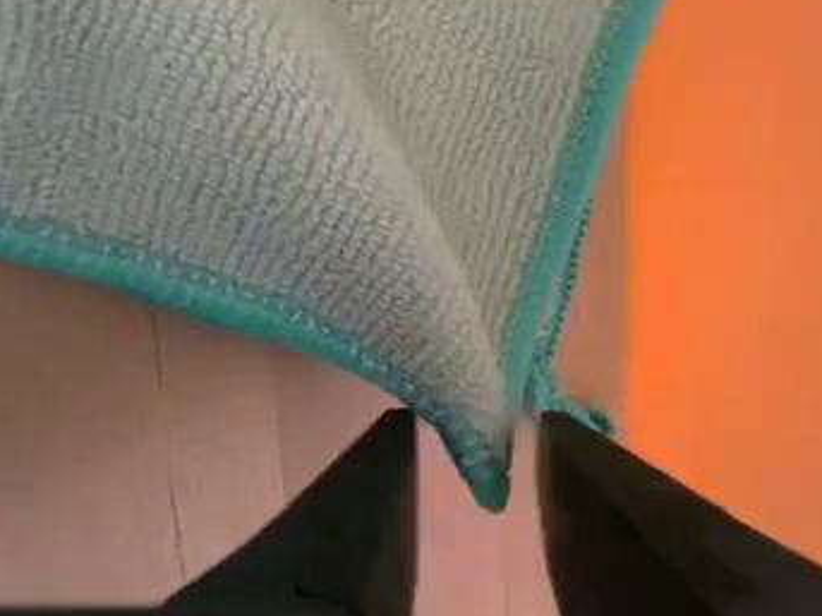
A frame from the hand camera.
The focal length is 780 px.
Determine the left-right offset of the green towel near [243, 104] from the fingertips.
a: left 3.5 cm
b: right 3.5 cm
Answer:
a
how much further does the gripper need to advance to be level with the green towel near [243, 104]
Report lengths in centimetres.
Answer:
1.9 cm
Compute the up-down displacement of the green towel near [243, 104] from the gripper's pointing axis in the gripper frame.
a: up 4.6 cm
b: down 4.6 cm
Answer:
a
